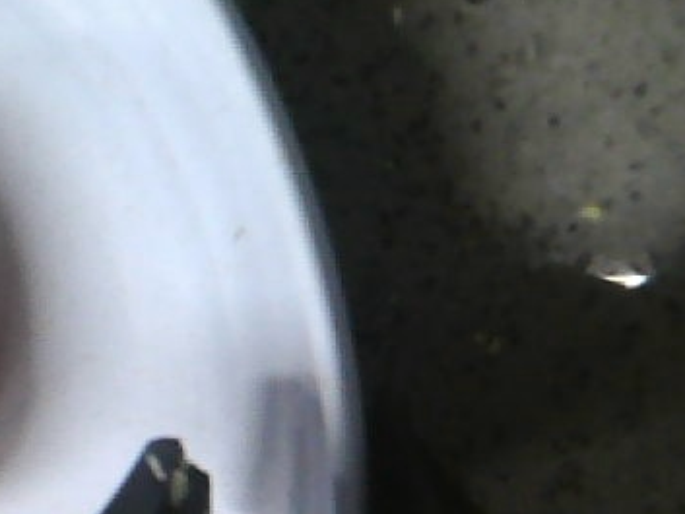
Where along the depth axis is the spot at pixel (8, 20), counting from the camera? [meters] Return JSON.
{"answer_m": 0.140}

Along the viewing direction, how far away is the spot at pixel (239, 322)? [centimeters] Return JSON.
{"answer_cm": 12.8}

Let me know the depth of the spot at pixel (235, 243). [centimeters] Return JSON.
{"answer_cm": 12.6}

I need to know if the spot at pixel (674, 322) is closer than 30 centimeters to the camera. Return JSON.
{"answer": true}

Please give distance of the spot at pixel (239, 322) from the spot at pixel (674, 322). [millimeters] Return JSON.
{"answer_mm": 54}

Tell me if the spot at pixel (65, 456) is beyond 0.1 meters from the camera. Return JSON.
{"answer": true}

